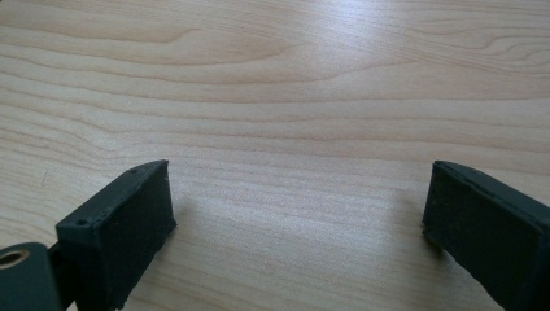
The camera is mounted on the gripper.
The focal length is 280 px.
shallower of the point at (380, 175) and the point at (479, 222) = The point at (479, 222).
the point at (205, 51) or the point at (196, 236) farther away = The point at (205, 51).
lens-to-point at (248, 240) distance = 0.096 meters.
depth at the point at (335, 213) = 0.100 meters.
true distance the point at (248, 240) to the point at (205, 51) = 0.094 meters.
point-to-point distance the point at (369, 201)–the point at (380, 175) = 0.012 meters.
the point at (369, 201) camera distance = 0.102 meters.
